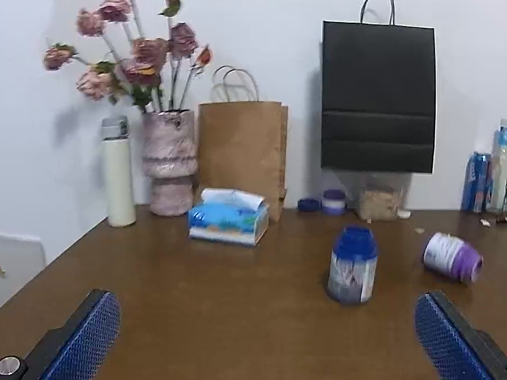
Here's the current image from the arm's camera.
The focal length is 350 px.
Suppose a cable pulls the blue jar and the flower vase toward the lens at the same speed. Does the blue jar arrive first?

yes

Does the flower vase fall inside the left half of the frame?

yes

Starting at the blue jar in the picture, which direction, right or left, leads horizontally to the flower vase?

left

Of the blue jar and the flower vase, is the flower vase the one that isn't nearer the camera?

yes

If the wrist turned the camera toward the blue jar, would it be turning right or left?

right

